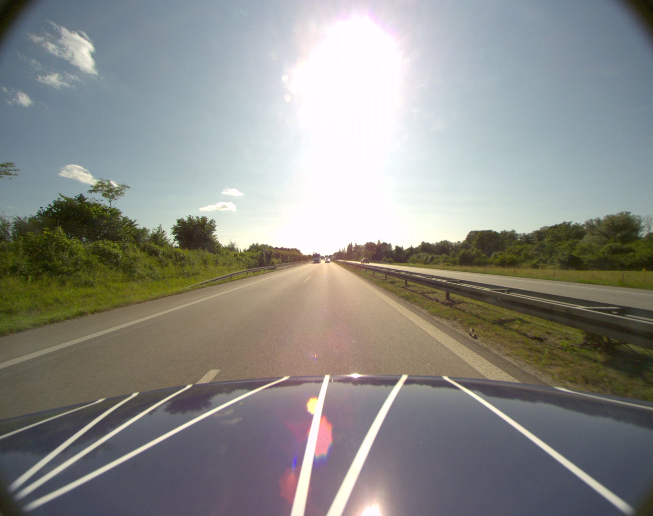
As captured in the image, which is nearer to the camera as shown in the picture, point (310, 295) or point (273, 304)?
point (273, 304)

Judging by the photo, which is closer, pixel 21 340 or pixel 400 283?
pixel 21 340

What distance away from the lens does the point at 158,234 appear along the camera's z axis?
20.6 meters

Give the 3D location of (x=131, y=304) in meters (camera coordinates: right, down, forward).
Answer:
(-7.89, 1.78, 9.24)

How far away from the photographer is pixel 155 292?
1354 centimetres

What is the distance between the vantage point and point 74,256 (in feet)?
37.5

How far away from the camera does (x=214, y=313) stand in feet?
24.6

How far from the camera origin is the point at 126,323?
6.70m

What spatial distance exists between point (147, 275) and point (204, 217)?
624 inches

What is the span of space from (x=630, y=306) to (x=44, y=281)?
21.7 meters

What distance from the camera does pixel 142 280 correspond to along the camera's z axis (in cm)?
1420

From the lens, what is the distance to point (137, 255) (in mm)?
14254

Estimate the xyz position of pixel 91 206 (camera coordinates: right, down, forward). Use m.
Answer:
(-15.47, -3.50, 15.00)

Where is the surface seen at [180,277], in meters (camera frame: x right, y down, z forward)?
(-11.38, 1.33, 17.73)

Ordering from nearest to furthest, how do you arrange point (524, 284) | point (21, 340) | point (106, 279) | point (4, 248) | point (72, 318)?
point (21, 340)
point (72, 318)
point (4, 248)
point (106, 279)
point (524, 284)

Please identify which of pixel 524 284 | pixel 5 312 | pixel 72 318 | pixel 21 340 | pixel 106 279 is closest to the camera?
pixel 21 340

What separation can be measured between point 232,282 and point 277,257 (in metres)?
26.2

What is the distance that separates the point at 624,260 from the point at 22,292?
218 ft

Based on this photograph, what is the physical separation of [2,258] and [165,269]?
7.79m

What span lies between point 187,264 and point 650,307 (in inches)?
1024

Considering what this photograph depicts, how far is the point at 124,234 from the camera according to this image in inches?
648

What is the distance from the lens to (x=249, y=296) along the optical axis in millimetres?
10689

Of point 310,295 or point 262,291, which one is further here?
point 262,291
